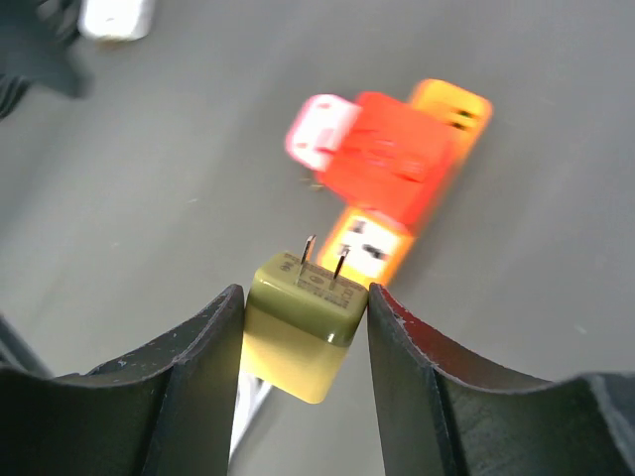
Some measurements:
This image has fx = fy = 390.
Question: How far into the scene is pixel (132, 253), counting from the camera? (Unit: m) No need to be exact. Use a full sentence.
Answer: From the viewpoint of this photo, pixel (132, 253) is 0.37 m away.

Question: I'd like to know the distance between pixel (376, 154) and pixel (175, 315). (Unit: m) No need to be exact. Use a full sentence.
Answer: The Euclidean distance from pixel (376, 154) to pixel (175, 315) measures 0.24 m.

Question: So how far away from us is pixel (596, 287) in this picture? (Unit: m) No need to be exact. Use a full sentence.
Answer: The camera is separated from pixel (596, 287) by 0.26 m.

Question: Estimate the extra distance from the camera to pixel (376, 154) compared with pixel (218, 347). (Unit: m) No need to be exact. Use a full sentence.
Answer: Along the optical axis, pixel (376, 154) is offset behind pixel (218, 347) by 0.12 m.

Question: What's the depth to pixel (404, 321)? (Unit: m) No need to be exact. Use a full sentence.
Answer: Measured from the camera, pixel (404, 321) is 0.10 m away.

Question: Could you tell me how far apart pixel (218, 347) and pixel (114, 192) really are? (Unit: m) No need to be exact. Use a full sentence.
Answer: As the crow flies, pixel (218, 347) to pixel (114, 192) is 0.34 m.

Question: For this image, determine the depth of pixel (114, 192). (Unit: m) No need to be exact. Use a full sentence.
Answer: The estimated depth of pixel (114, 192) from the camera is 0.38 m.

